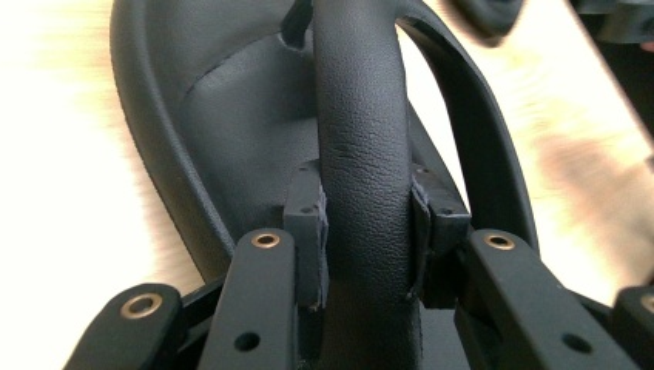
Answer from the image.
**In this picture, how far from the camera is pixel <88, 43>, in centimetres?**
16.3 centimetres.

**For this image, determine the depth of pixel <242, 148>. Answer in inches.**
4.5 inches.

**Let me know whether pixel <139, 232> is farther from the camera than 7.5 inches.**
No.

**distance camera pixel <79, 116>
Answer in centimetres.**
15.0 centimetres.

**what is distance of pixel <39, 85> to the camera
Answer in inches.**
5.8 inches.

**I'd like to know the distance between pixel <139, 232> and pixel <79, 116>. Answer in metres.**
0.060 metres.

